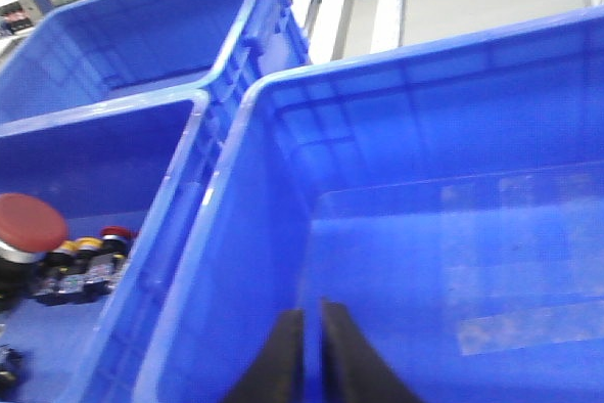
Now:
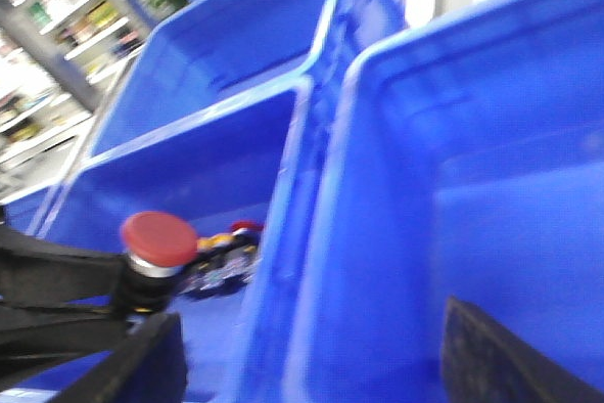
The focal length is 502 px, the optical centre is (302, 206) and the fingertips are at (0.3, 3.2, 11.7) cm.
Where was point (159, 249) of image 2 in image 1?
[24, 232]
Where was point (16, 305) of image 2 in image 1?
out of view
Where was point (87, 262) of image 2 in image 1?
out of view
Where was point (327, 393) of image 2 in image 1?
[179, 396]
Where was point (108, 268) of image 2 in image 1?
out of view
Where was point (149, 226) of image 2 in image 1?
[16, 208]
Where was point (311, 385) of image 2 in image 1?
[163, 387]
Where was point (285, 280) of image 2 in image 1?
[152, 287]
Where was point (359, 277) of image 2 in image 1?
[227, 293]
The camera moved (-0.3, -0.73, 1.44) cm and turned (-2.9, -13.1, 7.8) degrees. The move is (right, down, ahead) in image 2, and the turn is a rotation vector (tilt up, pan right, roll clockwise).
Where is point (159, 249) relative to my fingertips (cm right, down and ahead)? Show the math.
In image 1: (24, 232)
Lens distortion: small
With the camera's turn undone = (24, 232) rotated by (2.9, 13.1, -7.8) degrees = (163, 232)
Disparity in y = 232 − 249 = -17 px
Pixels from centre = 232 − 206 = 26 px
Depth = (focal length × move down − pixels from centre × move ahead) ÷ disparity = (502 × (-0.73) − 26 × 1.44) ÷ (-17) = (-366.46 − 37.44) ÷ (-17) = -403.9 ÷ (-17) = 23.8 cm
Right of the camera = (x − centre x) × depth ÷ focal length = (159 − 302) × 23.8 ÷ 502 = -6.8 cm
Down from the camera = (y − centre y) × depth ÷ focal length = (249 − 206) × 23.8 ÷ 502 = 2.0 cm
From the fingertips = (right, down, depth) − fingertips = (-6.8, 2.0, 23.8) − (0.3, 3.2, 11.7) = (-7.1, -1.2, 12.1) cm
Would the fingertips close on that exact spot? no
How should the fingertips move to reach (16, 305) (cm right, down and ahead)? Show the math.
In image 1: out of view, so can't triangulate
Depth ≈ 23.7 cm
Right of the camera ≈ -13.3 cm
Down from the camera ≈ 4.6 cm
From the fingertips = (right, down, depth) − fingertips = (-13.3, 4.6, 23.7) − (0.3, 3.2, 11.7) = (-13.6, 1.4, 12.0) cm
Would the fingertips close on that exact spot? no
